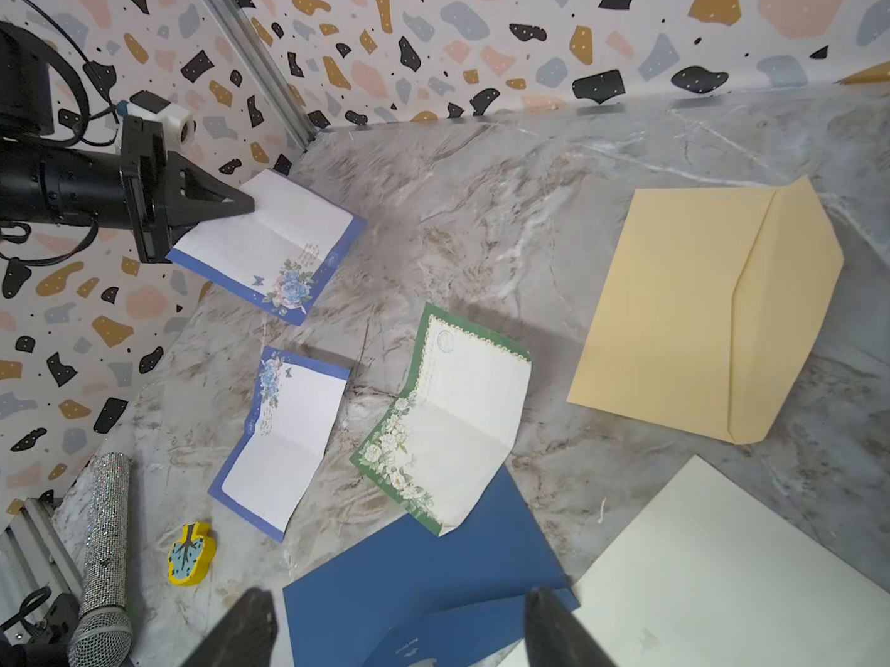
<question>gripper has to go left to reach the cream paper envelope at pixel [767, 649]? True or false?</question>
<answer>false</answer>
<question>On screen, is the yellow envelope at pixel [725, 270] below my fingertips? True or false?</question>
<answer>False.</answer>
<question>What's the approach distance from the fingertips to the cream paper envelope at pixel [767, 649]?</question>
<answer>8.2 centimetres in the pointing direction.</answer>
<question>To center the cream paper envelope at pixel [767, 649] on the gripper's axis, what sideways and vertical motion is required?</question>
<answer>The gripper should go 19.9 centimetres right and 14.3 centimetres down.</answer>
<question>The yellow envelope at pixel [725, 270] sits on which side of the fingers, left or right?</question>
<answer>Easy: right.</answer>
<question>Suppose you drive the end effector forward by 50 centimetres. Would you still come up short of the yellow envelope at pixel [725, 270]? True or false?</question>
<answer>false</answer>
